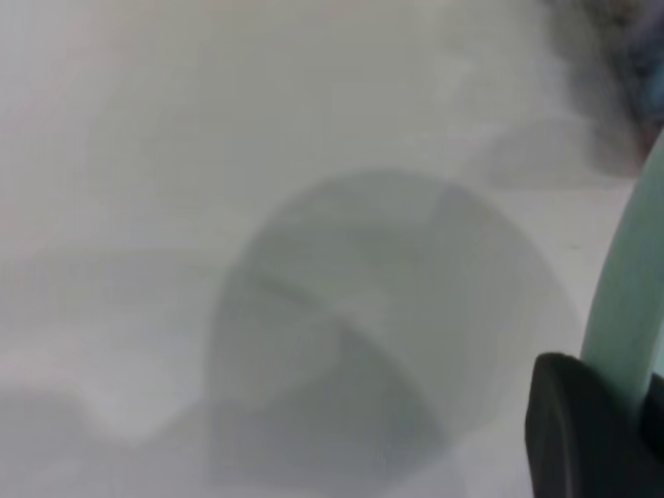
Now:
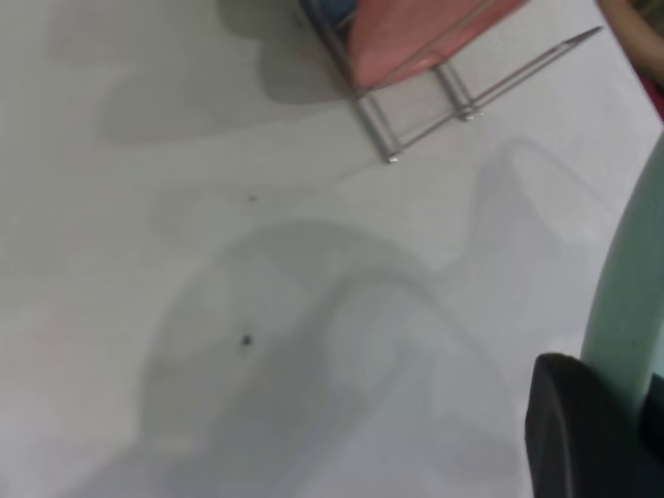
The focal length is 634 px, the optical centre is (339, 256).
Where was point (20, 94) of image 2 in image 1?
[441, 142]
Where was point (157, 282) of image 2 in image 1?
[508, 303]
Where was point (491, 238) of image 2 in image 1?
out of view
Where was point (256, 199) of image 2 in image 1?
[578, 253]
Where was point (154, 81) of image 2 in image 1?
[520, 145]
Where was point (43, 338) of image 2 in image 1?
[438, 326]
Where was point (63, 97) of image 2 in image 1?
[465, 148]
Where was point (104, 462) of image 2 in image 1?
[466, 434]
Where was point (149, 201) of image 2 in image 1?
[509, 239]
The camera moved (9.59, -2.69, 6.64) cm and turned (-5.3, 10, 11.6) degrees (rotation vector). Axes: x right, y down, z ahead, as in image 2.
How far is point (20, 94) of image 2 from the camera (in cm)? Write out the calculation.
Same point in image 1: (441, 142)
Lens distortion: small
Without the rotation = (441, 142) rotated by (5.3, -10, -11.6) degrees = (300, 75)
Shift in x = 300 - 20 = 280 px
Pixels from centre = 300 - 339 = -39 px
Depth = (focal length × move right - pixels from centre × move ahead) / shift = (634 × 9.59 - (-39) × 6.64) / 280 = (6080.06 - (-258.96)) / 280 = 6339.02 / 280 = 22.6 cm
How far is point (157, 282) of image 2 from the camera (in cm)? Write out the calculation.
Same point in image 1: (508, 303)
Lens distortion: small
Without the rotation = (508, 303) rotated by (5.3, -10, -11.6) degrees = (394, 221)
Shift in x = 394 - 157 = 237 px
Pixels from centre = 394 - 339 = 55 px
Depth = (focal length × move right - pixels from centre × move ahead) / shift = (634 × 9.59 - 55 × 6.64) / 237 = (6080.06 - 365.2) / 237 = 5714.86 / 237 = 24.1 cm
